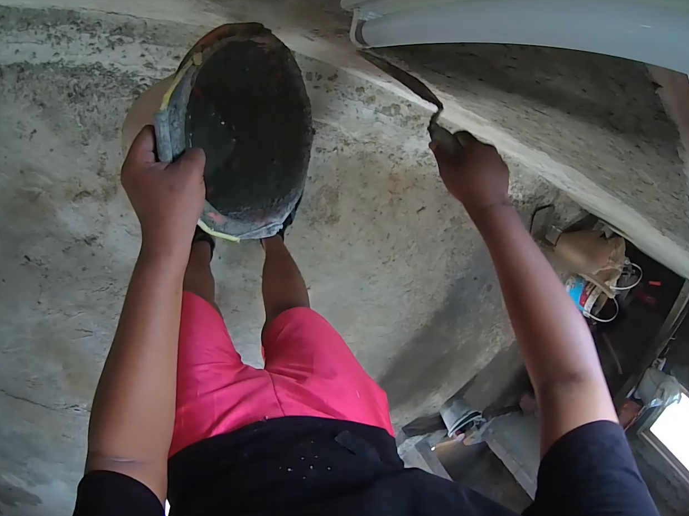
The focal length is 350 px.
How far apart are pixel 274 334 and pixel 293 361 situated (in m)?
0.135

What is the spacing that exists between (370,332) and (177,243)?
1.369 meters

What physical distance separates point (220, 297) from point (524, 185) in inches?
57.06

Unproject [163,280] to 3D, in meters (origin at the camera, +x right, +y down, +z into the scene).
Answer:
(-0.160, 0.021, 0.274)

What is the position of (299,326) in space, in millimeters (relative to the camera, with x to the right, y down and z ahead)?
(-94, 145, 716)

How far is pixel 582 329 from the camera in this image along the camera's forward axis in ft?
1.040

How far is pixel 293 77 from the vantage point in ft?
1.554

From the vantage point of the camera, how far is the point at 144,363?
26.1cm

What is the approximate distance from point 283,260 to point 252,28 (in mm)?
699

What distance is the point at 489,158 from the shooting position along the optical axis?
0.430m

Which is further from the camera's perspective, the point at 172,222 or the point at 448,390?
the point at 448,390

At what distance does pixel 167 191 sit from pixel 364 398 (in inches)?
17.73

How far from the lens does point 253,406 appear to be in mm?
458

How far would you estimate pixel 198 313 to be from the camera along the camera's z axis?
23.68 inches

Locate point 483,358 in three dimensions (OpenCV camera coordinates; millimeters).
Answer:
(959, 696, 2167)

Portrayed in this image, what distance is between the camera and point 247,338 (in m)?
1.353

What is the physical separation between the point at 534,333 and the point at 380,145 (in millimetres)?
966

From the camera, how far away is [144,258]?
0.900 feet

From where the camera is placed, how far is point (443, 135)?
0.473 m
